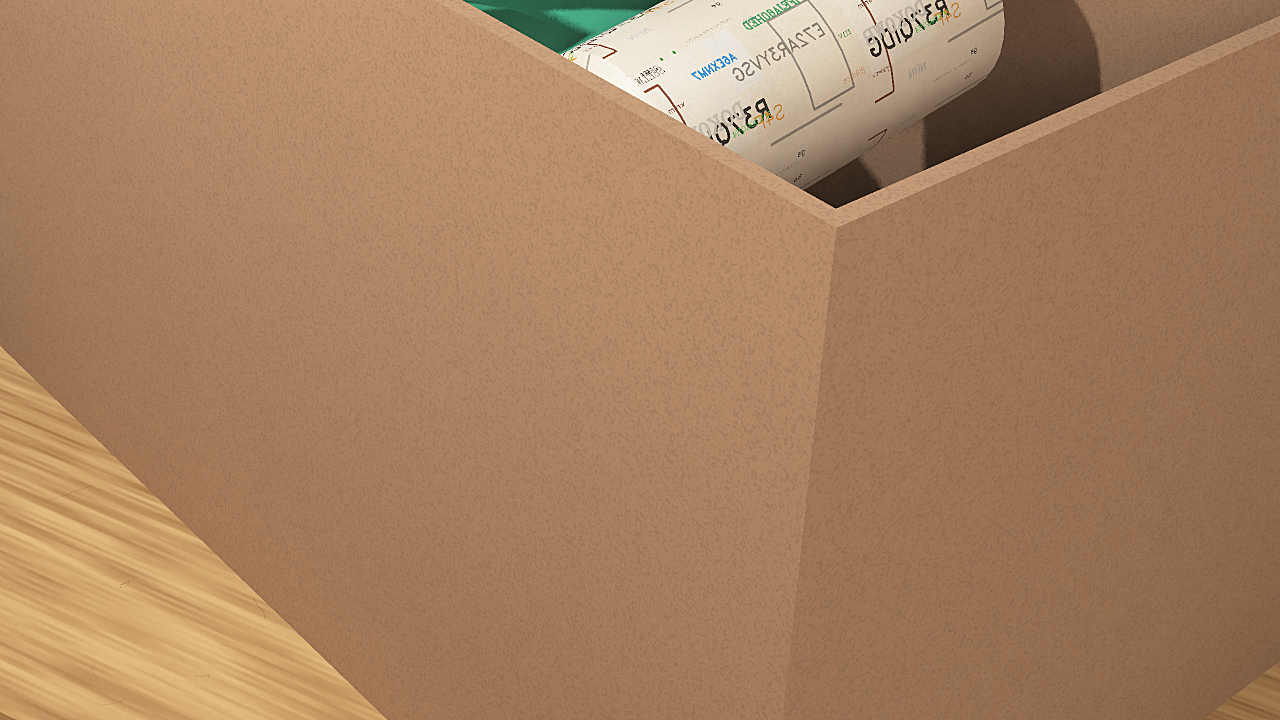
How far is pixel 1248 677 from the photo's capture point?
554 mm

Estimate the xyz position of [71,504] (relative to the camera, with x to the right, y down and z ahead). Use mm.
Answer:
(-174, 44, 603)

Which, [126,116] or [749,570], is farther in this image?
[126,116]

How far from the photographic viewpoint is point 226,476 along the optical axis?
1.833ft

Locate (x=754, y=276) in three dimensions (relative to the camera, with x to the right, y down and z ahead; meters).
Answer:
(0.020, -0.015, 0.344)

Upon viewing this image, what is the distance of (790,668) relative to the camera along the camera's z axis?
379 mm

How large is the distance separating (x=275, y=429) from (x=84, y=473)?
0.402 feet

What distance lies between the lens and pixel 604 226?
0.37m

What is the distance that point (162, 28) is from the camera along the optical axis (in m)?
0.49

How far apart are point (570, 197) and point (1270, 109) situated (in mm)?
147

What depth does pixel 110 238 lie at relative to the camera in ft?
1.84

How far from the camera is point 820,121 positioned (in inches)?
20.87

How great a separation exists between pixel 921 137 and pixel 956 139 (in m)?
0.02

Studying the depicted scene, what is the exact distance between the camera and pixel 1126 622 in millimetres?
478

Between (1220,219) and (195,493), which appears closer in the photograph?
(1220,219)

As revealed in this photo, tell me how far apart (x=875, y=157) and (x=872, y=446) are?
335 millimetres

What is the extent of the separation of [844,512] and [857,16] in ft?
0.69

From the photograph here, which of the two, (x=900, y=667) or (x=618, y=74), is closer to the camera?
(x=900, y=667)

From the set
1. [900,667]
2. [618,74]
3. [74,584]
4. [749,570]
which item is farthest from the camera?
[74,584]

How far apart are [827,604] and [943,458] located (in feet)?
0.12

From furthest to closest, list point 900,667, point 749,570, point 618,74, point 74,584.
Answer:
1. point 74,584
2. point 618,74
3. point 900,667
4. point 749,570

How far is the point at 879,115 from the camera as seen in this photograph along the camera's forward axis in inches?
21.52

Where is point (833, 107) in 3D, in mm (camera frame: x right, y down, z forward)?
(52, -68, 532)
